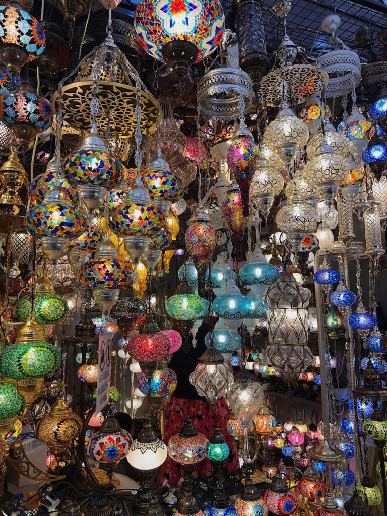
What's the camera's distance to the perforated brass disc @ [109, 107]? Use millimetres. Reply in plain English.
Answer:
From the viewpoint of this photo, the perforated brass disc @ [109, 107] is 1596 millimetres away.
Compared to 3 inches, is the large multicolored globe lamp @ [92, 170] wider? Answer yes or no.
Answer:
yes
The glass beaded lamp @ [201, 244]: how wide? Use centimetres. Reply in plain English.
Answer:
Measured across, the glass beaded lamp @ [201, 244] comes to 12.4 centimetres.
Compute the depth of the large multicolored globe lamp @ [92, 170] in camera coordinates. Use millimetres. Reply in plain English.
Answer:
The camera is separated from the large multicolored globe lamp @ [92, 170] by 1420 millimetres.
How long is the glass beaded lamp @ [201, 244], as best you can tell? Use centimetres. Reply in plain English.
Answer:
Measured end to end, the glass beaded lamp @ [201, 244] is approximately 37.6 centimetres.
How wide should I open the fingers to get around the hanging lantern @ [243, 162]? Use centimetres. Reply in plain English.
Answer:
The width of the hanging lantern @ [243, 162] is 11.5 centimetres.
